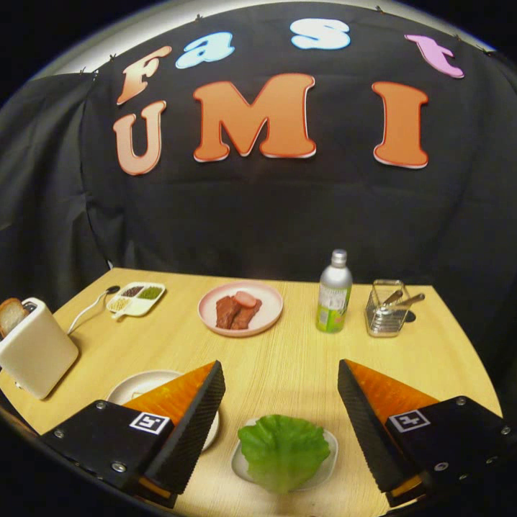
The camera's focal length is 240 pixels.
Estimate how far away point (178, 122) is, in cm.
55.4
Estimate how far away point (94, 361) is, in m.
0.358
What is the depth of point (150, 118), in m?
0.550
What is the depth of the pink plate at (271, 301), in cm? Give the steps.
True size ≈ 20.5 cm
Edges: (197, 308), (281, 308)
Apparent size = 281 − 197 = 84 px
Depth = focal length × true size / apparent size = 240 × 20.5 / 84 = 58.6 cm
